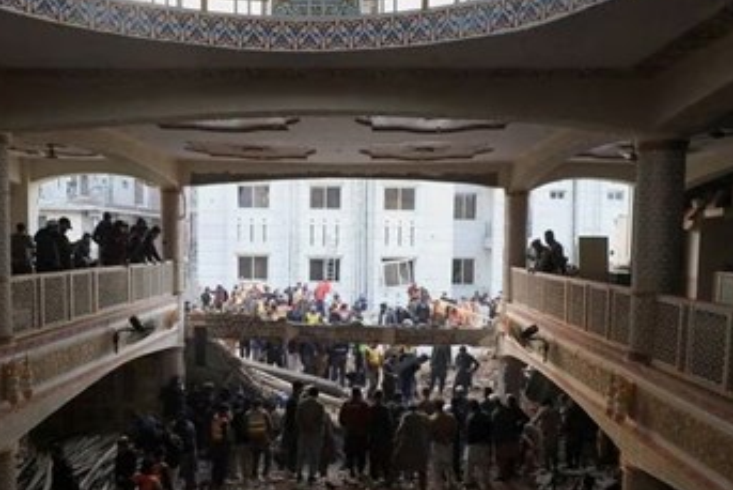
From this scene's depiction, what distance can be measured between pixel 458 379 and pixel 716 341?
499 inches

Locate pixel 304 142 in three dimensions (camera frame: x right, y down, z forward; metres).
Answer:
(-1.22, -1.97, 14.03)

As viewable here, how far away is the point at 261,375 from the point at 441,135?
27.4 feet

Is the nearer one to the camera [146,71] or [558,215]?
[146,71]

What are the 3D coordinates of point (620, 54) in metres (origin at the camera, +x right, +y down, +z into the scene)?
(2.62, -1.96, 7.80)

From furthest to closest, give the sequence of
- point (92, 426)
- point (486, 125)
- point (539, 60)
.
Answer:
point (92, 426) > point (486, 125) > point (539, 60)

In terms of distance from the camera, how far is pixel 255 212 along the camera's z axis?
30.5 m

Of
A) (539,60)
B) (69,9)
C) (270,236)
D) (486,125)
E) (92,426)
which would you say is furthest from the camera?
(270,236)

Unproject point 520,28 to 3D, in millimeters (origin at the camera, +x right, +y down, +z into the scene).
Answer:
(1412, -1997, 6924)

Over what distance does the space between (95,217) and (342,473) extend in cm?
2255

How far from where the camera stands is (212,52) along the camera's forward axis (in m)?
7.64

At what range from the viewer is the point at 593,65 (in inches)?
327

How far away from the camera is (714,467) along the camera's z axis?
575cm

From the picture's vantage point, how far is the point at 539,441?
44.5 feet

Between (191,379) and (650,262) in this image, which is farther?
(191,379)

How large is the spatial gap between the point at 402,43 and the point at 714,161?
924 cm

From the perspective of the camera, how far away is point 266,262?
30614 mm

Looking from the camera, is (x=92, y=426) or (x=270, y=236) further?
(x=270, y=236)

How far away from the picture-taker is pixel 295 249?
30531mm

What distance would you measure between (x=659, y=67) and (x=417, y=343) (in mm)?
10952

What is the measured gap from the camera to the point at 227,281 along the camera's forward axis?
30290mm

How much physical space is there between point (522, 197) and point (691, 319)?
1063 cm

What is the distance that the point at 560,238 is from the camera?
30.6m
